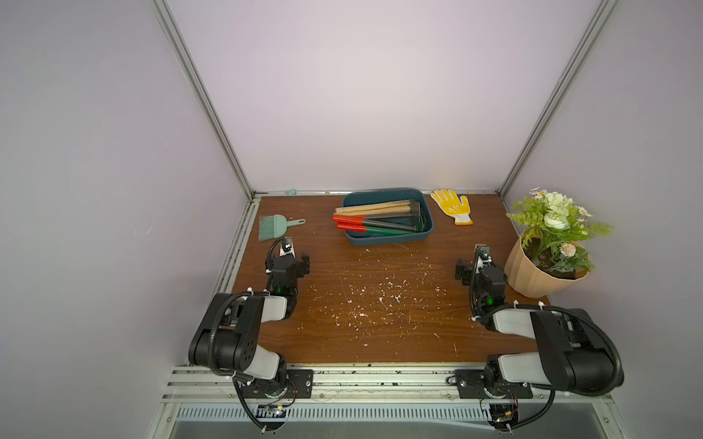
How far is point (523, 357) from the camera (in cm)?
56.6
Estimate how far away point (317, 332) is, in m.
0.85
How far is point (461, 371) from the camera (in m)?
0.76
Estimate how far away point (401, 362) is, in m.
0.78
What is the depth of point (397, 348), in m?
0.81
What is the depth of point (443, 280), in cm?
95.7
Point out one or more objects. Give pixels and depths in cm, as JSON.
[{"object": "wooden handle small hoe", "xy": [414, 207], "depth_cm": 113.5}, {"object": "green tool red grip", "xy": [346, 228], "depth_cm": 99.5}, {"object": "green artificial flower plant", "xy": [555, 234], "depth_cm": 74.4}]
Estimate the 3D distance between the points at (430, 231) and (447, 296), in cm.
24.0
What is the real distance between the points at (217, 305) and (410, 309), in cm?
60.5
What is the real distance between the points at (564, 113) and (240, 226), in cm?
132.2
